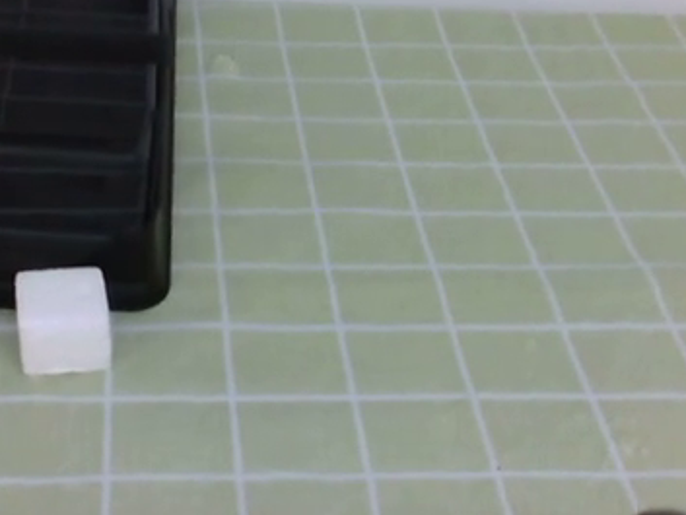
Prompt: How much more distant than point <346, 444> is point <195, 68>?
A. 0.156 m
B. 0.266 m
Response: A.

Prompt: For this image, determine the depth of point <508, 496>.
A. 0.646 m
B. 0.438 m
Response: B.

Prompt: Who's closer to the camera, point <659, 24> or point <214, 313>?
A. point <659, 24>
B. point <214, 313>
Response: B.

Prompt: How far does point <659, 24> sit from point <346, 444>?
A. 0.375 m
B. 0.247 m
Response: A.

Prompt: How far is it from point <508, 496> over to point <214, 313>?
A. 0.135 m
B. 0.234 m
Response: A.

Prompt: Depth to point <267, 488>, please.
A. 0.734 m
B. 0.420 m
Response: B.

Prompt: Please estimate how far point <195, 68> lies from point <94, 374>.
A. 0.209 m
B. 0.316 m
Response: A.

